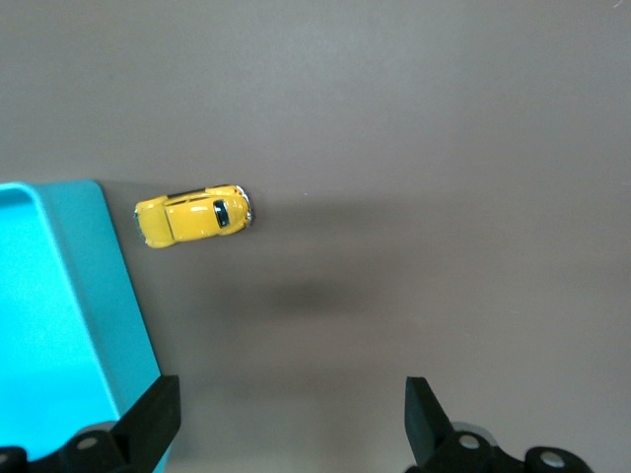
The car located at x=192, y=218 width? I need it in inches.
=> ~2 inches.
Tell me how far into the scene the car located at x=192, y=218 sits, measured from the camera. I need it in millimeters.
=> ~353 millimeters.
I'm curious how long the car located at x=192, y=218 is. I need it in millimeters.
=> ~108 millimeters.
